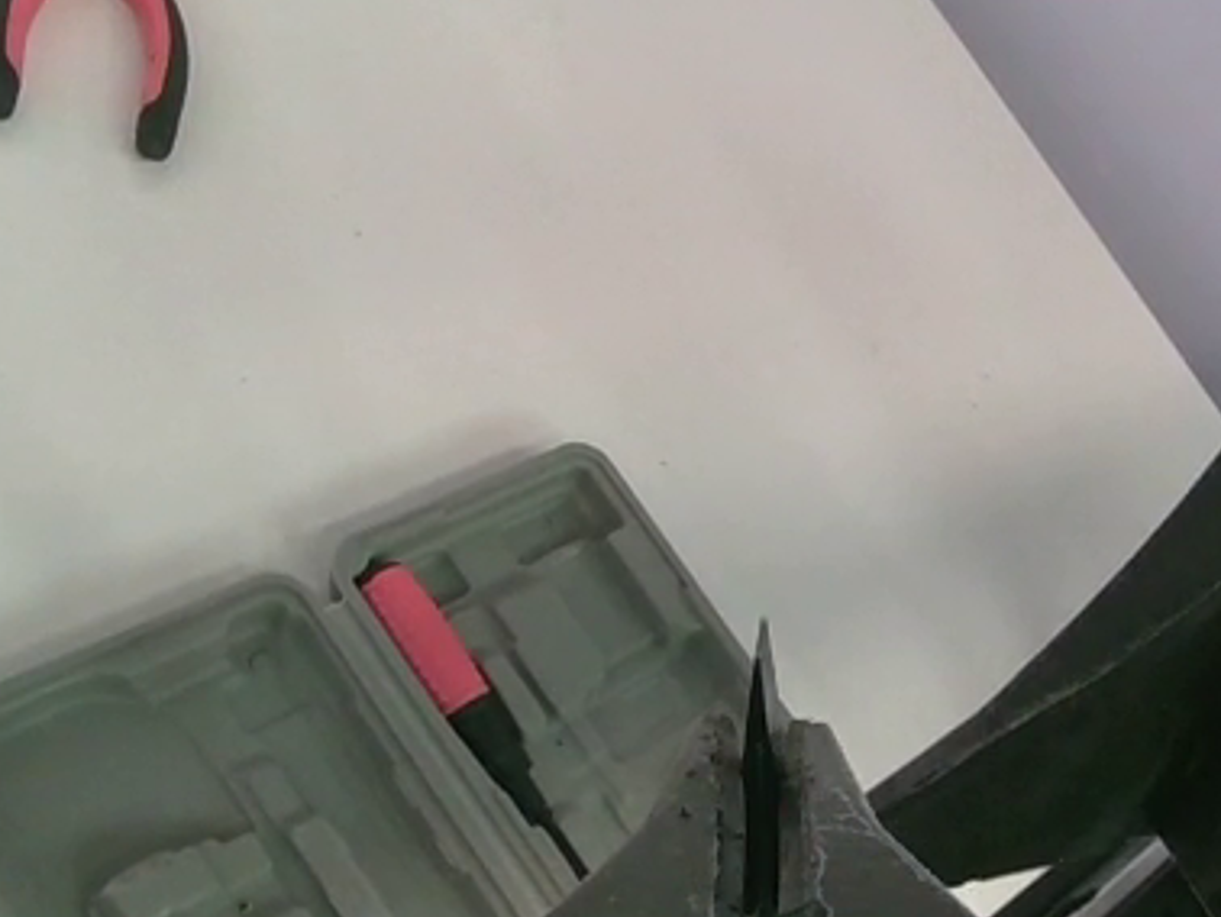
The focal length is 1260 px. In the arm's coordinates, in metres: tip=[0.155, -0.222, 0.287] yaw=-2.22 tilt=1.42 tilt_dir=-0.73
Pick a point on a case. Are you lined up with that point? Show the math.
Case: pixel (227, 789)
Going straight down, the gripper lands at: (766, 756)
Error right in the image ≈ -0.036 m
Error up in the image ≈ 0.083 m (measured in the arm's xy plane; from this camera angle, the point appears below the landing spot)
Image right, in the arm's axes = (cos(yaw), sin(yaw)) = (cos(-2.22), sin(-2.22)) = (-0.605, -0.797)
Image up, in the arm's axes = (-sin(yaw), cos(yaw)) = (0.797, -0.605)
Move = error right · image right + error up · image up = -0.036 · (-0.605, -0.797) + 0.083 · (0.797, -0.605) = (0.088, -0.022) m
New position = tip + move = (0.155, -0.222) + (0.088, -0.022) = (0.243, -0.244) m
Distance to move = √(0.088² + (-0.022)²) = 0.091 m
Lined up (within 0.02 m)? 0.091 ≥ 0.02, so no
